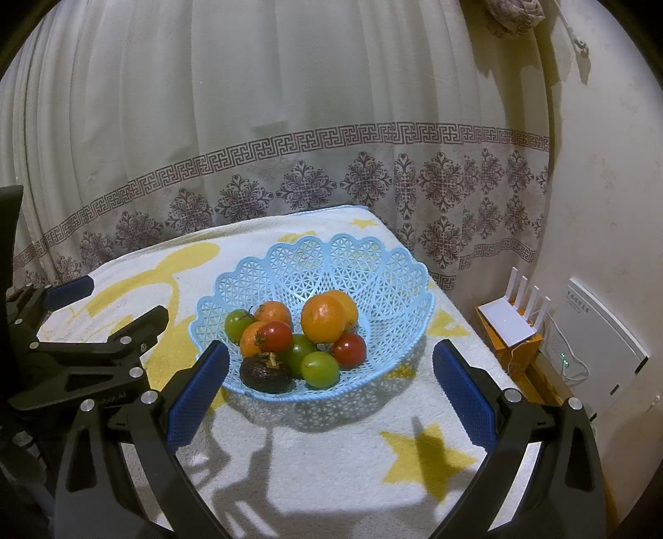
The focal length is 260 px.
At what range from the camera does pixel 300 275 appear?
306 mm

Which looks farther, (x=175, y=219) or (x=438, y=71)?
(x=175, y=219)

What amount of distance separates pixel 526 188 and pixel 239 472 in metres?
0.971

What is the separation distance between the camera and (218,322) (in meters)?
0.226

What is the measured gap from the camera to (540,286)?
0.697m

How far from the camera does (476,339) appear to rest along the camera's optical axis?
0.682 feet

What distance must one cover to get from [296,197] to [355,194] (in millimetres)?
147

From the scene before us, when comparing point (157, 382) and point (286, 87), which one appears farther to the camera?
point (286, 87)

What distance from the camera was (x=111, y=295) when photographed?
361 millimetres

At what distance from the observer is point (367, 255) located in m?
0.286

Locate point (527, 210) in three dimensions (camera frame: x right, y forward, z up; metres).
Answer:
(0.676, 0.656, 0.209)

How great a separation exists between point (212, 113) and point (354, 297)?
1.695 ft

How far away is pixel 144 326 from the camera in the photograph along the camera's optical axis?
12.0 centimetres

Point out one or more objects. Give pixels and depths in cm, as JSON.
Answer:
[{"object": "blue basket", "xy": [265, 285], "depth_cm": 29.1}]

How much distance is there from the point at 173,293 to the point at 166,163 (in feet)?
1.179

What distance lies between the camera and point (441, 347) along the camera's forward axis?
101 mm

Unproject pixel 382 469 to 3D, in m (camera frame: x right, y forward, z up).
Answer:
(0.035, 0.126, -0.128)

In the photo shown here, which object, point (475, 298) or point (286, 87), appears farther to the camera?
point (475, 298)
